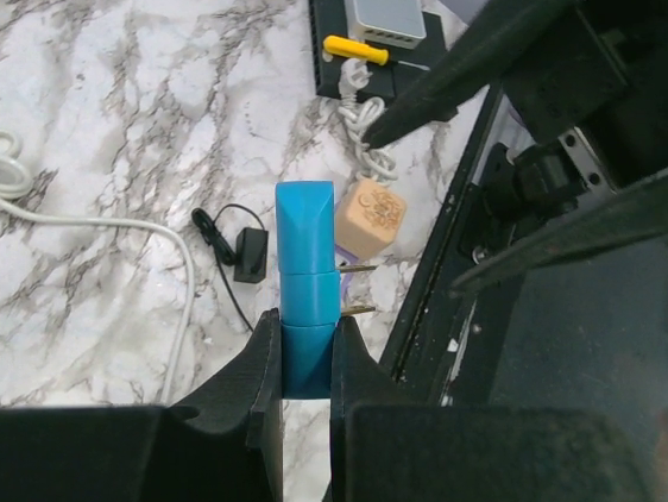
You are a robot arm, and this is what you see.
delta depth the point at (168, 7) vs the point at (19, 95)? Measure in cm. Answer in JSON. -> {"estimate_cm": 9.1}
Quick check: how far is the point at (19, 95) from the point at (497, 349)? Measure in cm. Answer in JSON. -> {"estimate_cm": 59.3}
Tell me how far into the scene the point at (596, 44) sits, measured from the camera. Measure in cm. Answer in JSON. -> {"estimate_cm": 17.3}
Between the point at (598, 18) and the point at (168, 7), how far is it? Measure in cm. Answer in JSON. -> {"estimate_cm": 48.9}
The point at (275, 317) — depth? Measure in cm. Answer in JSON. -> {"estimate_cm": 13.9}
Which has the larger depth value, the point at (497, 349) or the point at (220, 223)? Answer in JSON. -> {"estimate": "point at (497, 349)"}
